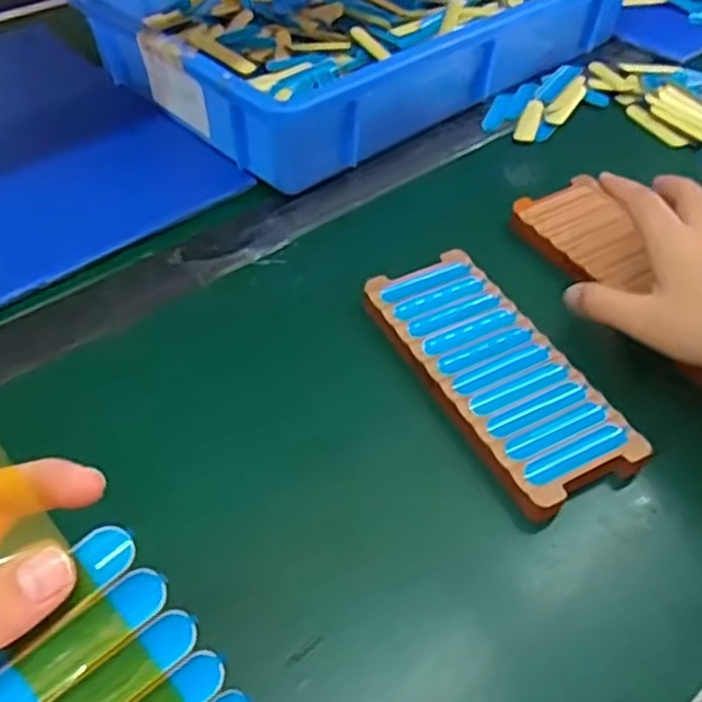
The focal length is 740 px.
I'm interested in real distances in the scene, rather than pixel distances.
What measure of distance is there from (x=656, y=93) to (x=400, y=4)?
10.09 inches

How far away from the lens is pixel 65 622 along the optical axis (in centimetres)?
20.7

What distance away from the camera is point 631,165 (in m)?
0.582

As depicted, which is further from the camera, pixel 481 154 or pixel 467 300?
pixel 481 154

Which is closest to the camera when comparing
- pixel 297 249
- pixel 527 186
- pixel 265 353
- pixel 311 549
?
pixel 311 549

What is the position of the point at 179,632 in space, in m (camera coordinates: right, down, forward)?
(-0.051, 0.083, 0.219)

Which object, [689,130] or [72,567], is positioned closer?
[72,567]

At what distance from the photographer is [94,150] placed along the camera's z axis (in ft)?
1.930

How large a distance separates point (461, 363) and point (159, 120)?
35.3 centimetres

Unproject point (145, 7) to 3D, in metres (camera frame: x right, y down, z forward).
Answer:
(-0.180, -0.302, 0.652)

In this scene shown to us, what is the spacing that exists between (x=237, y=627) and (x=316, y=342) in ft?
0.586

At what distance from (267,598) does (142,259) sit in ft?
0.818

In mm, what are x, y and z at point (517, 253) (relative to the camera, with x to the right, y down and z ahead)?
(115, -67, 509)

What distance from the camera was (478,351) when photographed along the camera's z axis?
0.422 metres

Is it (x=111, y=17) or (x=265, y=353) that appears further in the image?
(x=111, y=17)

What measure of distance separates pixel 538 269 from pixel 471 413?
15.3cm

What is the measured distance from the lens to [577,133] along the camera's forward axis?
0.608m

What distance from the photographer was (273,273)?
0.478m

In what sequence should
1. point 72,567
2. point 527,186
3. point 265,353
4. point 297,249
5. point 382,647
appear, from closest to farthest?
point 72,567
point 382,647
point 265,353
point 297,249
point 527,186

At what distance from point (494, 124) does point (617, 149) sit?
0.328 feet

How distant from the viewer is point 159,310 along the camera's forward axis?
44.7cm

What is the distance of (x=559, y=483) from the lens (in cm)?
36.3

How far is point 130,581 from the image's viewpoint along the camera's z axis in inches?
8.45
